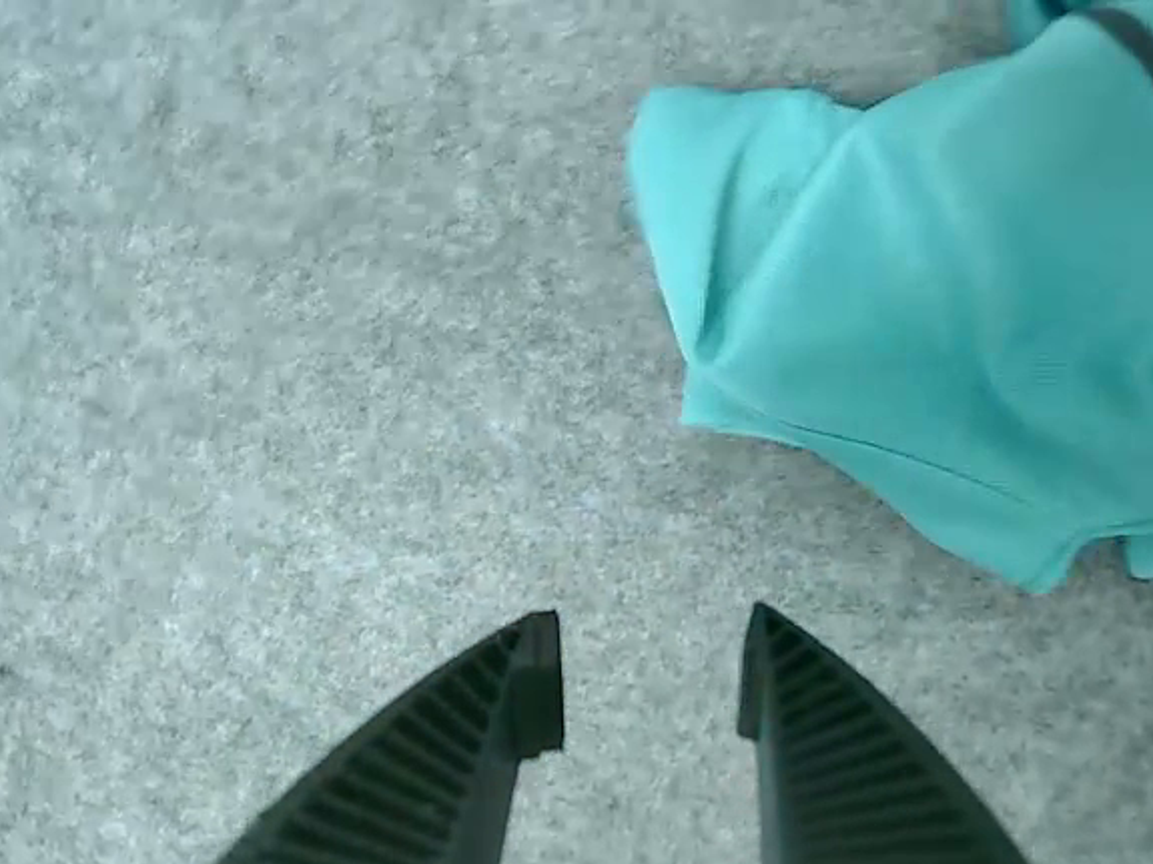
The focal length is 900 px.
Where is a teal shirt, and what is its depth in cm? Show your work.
Location: (975, 289)
Endpoints: (942, 78), (1006, 579)
Size in pixels = √((1006 − 942)² + (579 − 78)²) = 505 px
Real size ≈ 10.1 cm
Distance = focal length × real size ÷ size in pixels = 900 × 10.1 ÷ 505 = 18.0 cm
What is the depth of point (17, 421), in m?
0.247
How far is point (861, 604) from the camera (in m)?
0.225
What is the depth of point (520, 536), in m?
0.234
